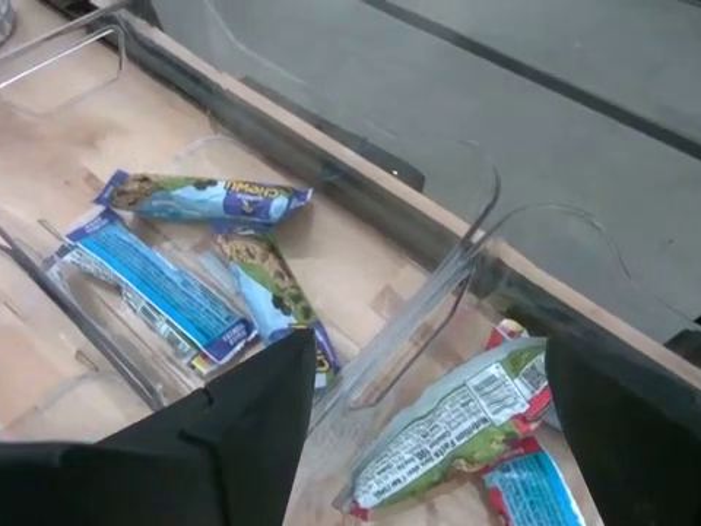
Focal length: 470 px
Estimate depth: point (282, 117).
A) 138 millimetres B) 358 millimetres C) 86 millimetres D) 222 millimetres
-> B
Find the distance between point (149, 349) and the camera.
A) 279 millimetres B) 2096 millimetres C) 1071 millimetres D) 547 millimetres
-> A
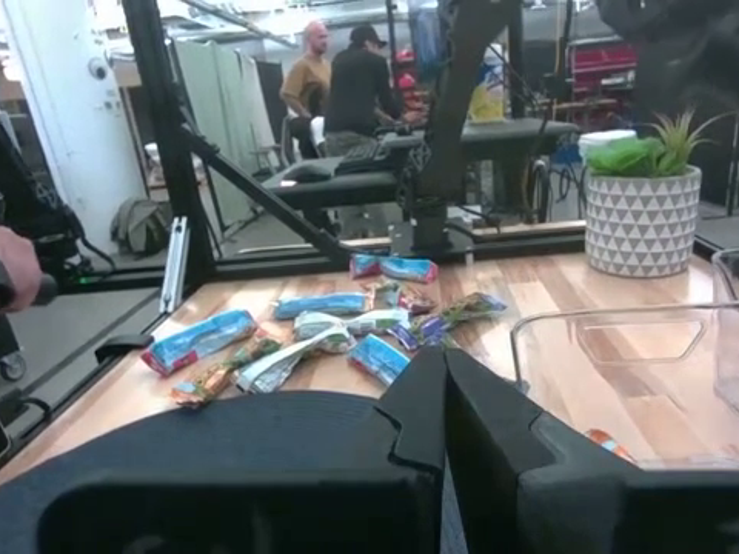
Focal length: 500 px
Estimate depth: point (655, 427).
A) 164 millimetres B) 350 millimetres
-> B
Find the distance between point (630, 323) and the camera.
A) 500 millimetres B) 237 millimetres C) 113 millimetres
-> A
